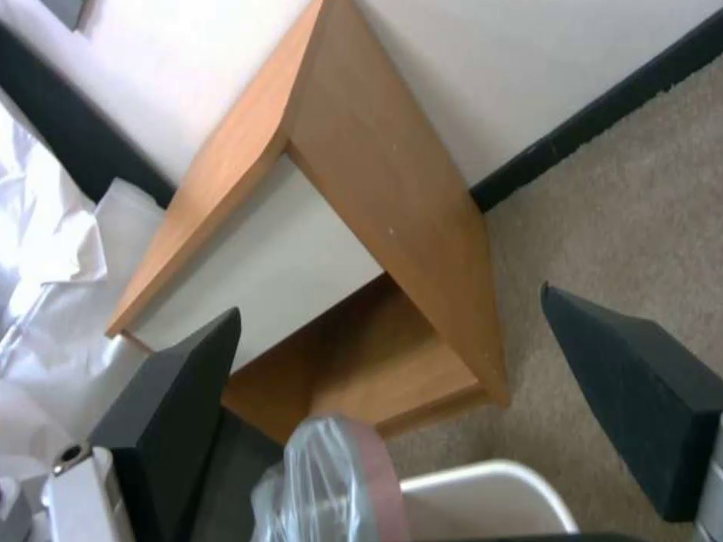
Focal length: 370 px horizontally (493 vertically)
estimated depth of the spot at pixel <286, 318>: 18 inches
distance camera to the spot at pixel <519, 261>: 25 inches
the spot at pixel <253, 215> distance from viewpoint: 15 inches
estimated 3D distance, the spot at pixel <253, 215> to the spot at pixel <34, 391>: 15 inches
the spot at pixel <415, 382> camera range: 23 inches
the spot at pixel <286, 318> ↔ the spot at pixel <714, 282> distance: 21 inches
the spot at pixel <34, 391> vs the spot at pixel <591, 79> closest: the spot at pixel <34, 391>
